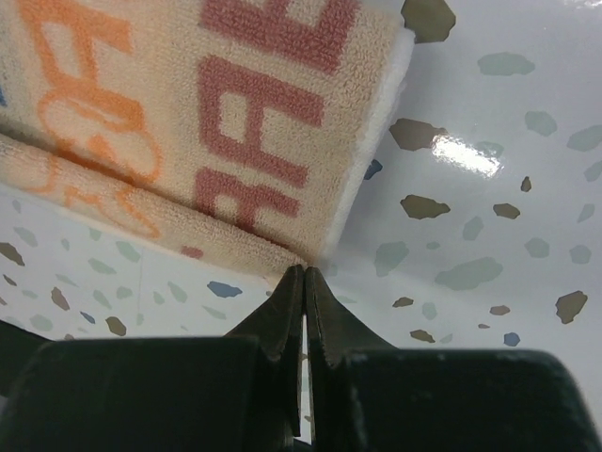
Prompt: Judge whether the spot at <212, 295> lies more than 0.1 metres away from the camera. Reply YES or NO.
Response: YES

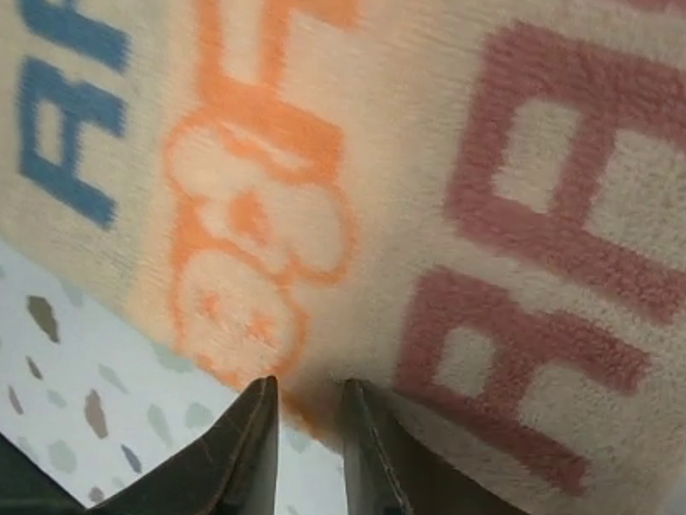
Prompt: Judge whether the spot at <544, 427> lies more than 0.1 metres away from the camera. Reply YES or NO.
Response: YES

